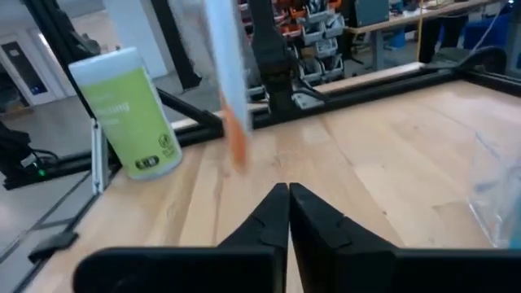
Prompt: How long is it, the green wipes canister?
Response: 21.2cm.

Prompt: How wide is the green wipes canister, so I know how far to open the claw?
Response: 10.2cm.

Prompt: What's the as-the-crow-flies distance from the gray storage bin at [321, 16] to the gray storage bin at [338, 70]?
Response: 42.4cm.

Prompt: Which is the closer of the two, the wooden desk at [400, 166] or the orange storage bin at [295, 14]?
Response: The wooden desk.

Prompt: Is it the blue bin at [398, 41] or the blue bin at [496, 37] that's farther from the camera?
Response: The blue bin at [398, 41].

